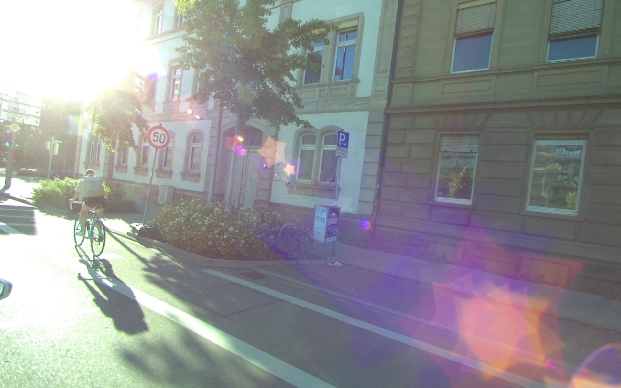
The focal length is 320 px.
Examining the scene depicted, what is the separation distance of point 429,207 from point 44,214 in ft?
40.1

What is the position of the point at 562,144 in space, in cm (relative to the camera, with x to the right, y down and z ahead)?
(622, -139, 794)

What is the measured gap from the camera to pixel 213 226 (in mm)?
7305

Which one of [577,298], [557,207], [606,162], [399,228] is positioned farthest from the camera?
[399,228]

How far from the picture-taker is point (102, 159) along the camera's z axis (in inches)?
833

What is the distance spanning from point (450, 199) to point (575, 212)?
112 inches

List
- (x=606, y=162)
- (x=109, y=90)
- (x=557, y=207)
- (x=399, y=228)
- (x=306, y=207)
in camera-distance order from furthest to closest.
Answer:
(x=109, y=90), (x=306, y=207), (x=399, y=228), (x=557, y=207), (x=606, y=162)

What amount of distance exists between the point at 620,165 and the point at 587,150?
713mm

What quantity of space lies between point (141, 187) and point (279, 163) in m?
10.3

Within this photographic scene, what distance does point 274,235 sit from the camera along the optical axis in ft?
24.6

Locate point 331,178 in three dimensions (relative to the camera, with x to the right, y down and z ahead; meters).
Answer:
(0.70, -0.86, 11.63)

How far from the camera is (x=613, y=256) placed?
7.11m

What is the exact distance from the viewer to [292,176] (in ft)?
40.8

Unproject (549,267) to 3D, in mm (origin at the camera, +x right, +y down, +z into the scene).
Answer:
(5745, 1503, 7718)

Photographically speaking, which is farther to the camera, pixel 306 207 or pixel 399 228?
pixel 306 207

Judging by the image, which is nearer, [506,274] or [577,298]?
[577,298]

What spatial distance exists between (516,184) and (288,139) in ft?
25.7

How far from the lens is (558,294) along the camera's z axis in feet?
22.4

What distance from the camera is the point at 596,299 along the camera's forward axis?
674cm

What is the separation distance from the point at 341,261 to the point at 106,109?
1093 centimetres

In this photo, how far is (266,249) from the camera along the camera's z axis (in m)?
7.11

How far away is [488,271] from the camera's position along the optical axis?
8361 mm

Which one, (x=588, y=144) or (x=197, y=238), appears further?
(x=588, y=144)
